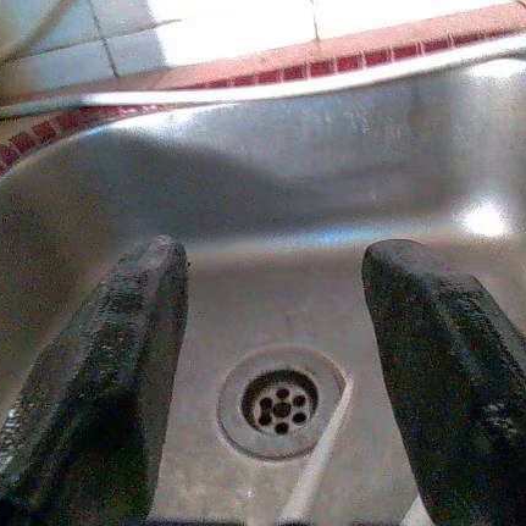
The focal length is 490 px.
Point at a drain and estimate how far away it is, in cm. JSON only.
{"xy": [280, 397], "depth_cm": 32.7}
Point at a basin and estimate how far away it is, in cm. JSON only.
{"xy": [492, 162], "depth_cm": 32.8}
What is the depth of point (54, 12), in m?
0.433
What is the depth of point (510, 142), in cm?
31.3
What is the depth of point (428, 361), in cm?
7.0
